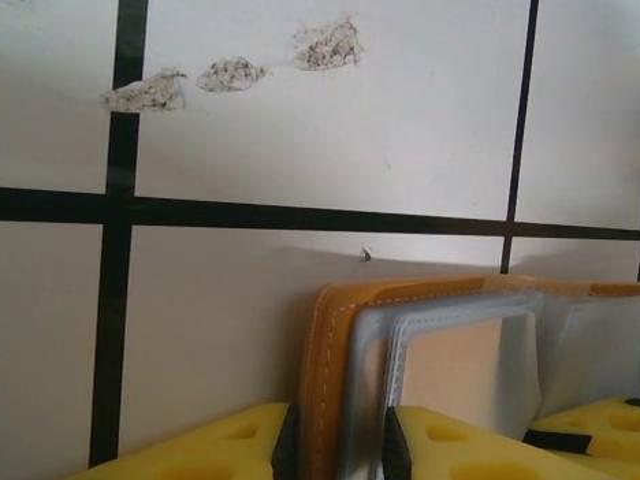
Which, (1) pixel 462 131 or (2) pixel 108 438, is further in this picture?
(1) pixel 462 131

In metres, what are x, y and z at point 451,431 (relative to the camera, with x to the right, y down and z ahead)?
(0.019, 0.028, 0.079)

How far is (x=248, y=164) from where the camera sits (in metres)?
0.085

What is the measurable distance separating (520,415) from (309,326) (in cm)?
7.0

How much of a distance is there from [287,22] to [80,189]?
42 mm

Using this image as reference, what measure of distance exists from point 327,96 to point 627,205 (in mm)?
144

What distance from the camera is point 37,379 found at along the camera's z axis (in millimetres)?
69

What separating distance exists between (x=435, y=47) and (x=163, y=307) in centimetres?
7.5

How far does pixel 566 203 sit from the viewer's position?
157 millimetres

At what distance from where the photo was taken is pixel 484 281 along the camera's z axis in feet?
0.428

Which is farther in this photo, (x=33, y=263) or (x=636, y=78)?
(x=636, y=78)

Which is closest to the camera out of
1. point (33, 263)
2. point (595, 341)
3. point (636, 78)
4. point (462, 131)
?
point (33, 263)

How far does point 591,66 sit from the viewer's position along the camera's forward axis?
15.7 cm

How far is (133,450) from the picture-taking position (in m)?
0.079

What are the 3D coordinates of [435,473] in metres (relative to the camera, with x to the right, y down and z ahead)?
(0.014, 0.029, 0.066)

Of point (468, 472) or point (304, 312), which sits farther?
point (304, 312)

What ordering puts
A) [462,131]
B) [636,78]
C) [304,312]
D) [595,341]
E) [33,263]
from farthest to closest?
[636,78] → [595,341] → [462,131] → [304,312] → [33,263]

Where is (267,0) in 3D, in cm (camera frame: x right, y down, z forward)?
(-0.8, -3.7, 8.4)

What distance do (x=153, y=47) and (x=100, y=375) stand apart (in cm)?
4.5

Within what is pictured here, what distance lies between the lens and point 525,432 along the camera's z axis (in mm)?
137

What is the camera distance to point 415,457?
0.071 meters

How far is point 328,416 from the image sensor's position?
0.091 meters

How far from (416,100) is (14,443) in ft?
0.291
